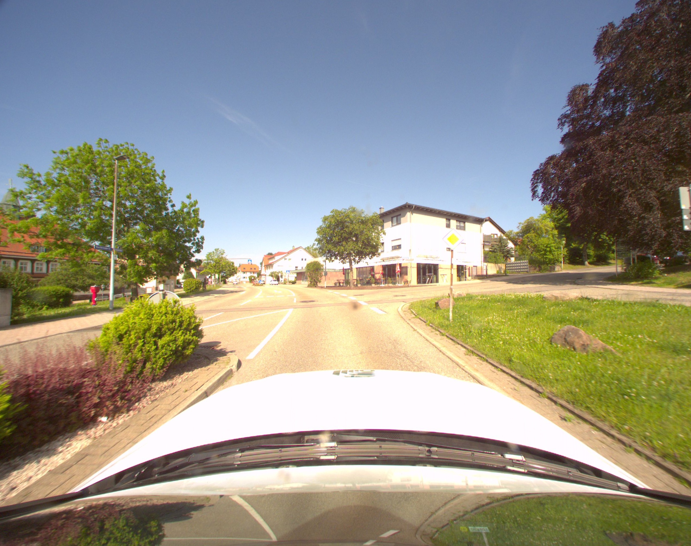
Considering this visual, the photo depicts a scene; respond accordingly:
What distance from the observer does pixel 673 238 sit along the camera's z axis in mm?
12144

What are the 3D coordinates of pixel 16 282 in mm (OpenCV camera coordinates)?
(-11123, 356, 8612)

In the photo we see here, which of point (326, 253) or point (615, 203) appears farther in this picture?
point (326, 253)

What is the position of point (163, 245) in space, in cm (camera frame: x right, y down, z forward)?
(-1303, -175, 1800)

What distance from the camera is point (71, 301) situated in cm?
1953

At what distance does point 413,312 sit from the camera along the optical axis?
9330 mm

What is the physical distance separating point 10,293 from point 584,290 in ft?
79.1

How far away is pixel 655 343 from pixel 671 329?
41.3 inches

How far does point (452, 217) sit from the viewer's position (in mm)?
32714

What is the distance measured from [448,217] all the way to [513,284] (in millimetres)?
14145

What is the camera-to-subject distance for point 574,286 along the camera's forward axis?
1623 centimetres

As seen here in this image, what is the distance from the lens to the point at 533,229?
36.0 m

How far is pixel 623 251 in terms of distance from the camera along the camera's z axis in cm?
1744

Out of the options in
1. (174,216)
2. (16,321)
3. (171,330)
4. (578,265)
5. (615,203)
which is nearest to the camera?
(171,330)

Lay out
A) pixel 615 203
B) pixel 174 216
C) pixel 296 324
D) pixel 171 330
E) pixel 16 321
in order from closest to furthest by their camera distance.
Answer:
pixel 171 330 → pixel 296 324 → pixel 16 321 → pixel 615 203 → pixel 174 216

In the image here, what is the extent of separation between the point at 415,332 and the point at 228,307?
10751 millimetres

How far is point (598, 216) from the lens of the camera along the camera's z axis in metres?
14.6

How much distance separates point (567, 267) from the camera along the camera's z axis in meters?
35.7

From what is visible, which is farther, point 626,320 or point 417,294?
point 417,294

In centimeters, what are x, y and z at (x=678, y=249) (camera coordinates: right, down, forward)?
(1659, -111, 1309)

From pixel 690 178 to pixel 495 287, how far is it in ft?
35.9

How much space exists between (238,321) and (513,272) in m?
38.9

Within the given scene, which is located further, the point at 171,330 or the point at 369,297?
the point at 369,297
